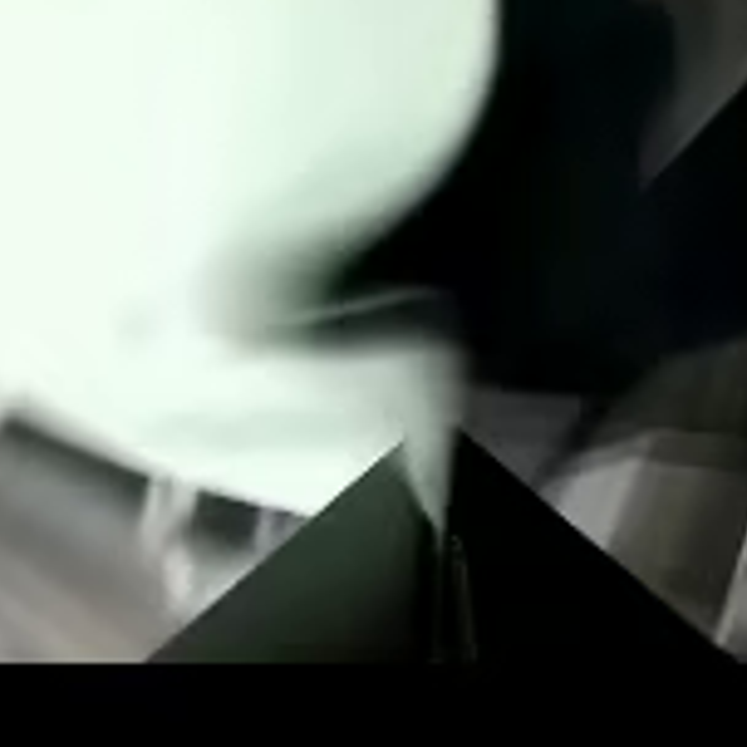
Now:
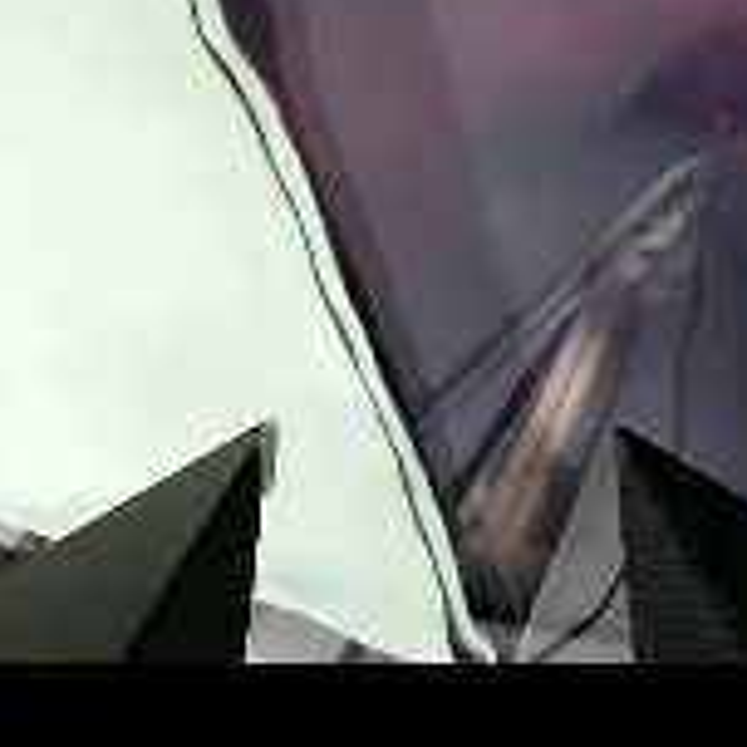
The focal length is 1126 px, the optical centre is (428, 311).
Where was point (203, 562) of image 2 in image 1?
on the gripper
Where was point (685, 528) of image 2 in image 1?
on the gripper
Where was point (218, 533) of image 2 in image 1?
on the gripper
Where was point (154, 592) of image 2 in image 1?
on the gripper
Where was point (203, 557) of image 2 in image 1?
on the gripper
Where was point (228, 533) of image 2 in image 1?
on the gripper
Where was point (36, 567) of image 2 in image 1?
on the gripper
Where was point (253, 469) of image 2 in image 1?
on the gripper
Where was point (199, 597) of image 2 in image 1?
on the gripper
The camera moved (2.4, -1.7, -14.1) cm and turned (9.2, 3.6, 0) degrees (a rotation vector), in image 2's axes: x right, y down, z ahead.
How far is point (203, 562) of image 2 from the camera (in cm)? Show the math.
Same point in image 1: it moves with the camera, so can't triangulate
Depth by eye ≈ 15.7 cm
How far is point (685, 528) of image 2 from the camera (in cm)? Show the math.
Same point in image 1: it moves with the camera, so can't triangulate
Depth by eye ≈ 15.7 cm
